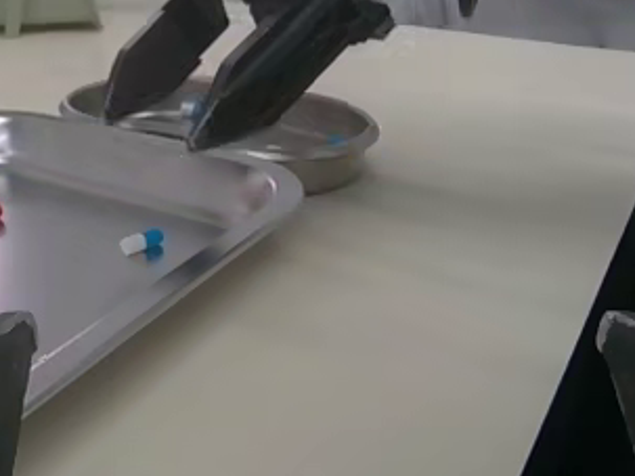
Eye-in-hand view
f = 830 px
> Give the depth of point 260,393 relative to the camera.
Roughly 24.6 cm
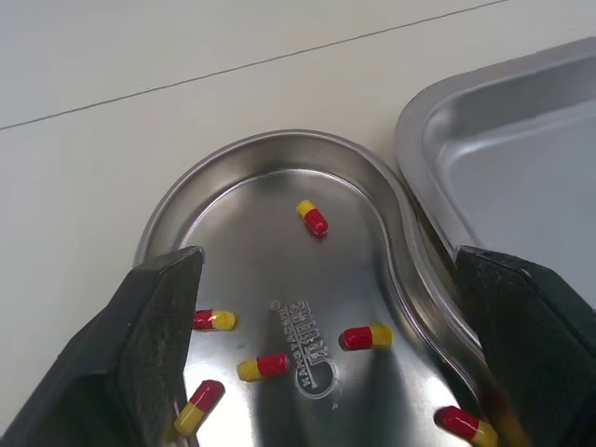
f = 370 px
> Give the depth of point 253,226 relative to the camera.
Roughly 16.1 cm
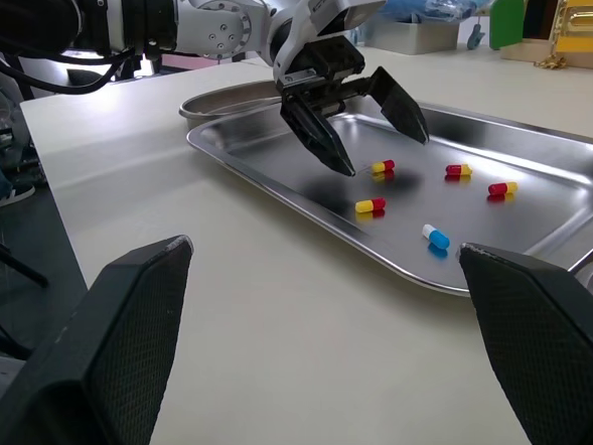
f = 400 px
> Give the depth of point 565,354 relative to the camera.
Roughly 6.4 cm
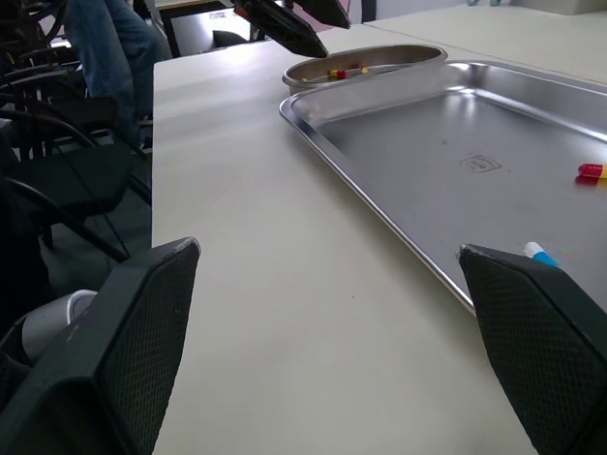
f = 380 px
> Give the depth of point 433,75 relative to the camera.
Roughly 34.7 cm
